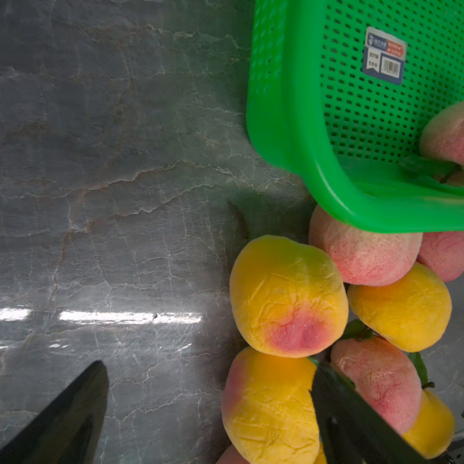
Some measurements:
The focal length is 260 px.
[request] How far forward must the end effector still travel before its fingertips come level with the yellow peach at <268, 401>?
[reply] 1.6 inches
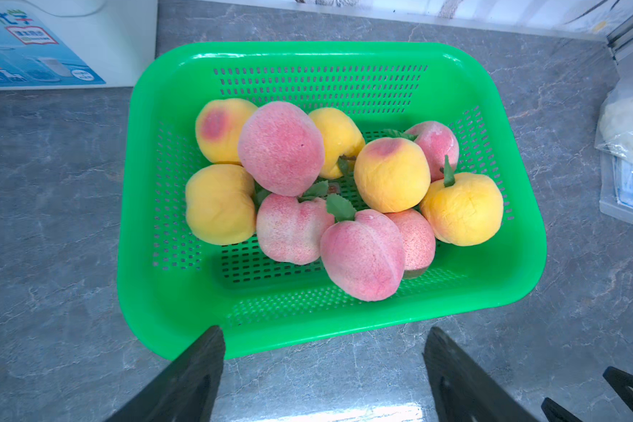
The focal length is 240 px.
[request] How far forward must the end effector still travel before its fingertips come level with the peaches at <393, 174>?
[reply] 6.1 inches
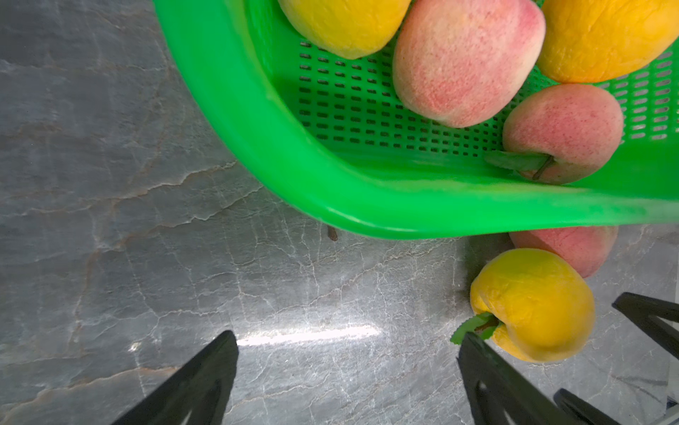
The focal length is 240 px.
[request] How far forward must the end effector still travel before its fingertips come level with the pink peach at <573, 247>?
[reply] 3.4 inches
